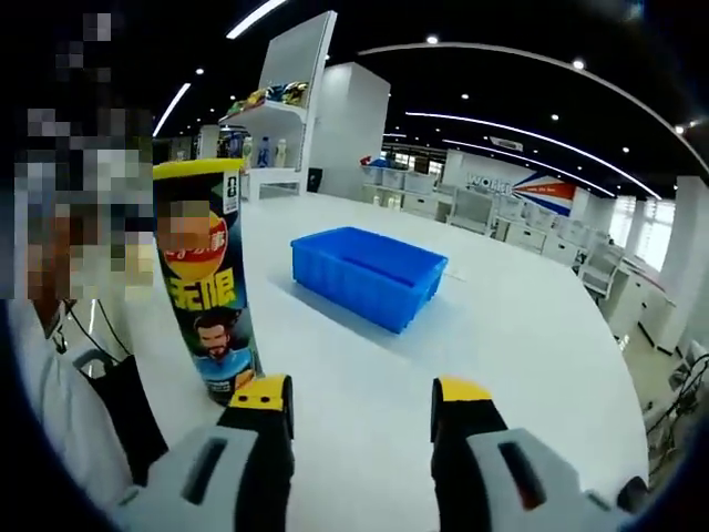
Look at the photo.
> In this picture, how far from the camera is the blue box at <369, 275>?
300 millimeters
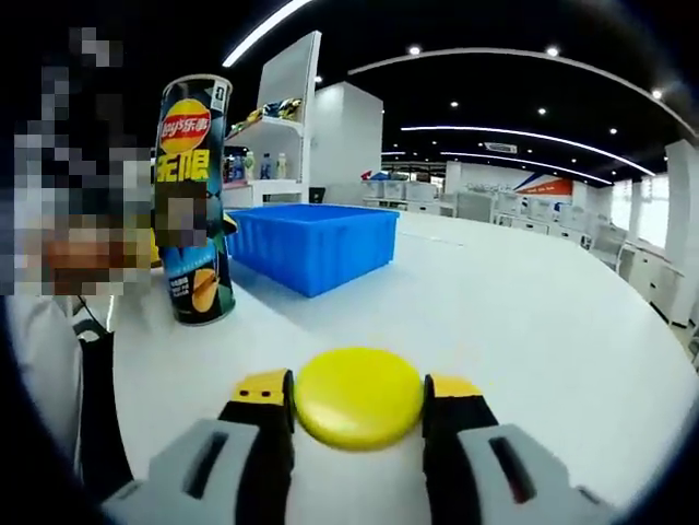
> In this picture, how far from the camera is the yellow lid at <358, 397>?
89 millimeters
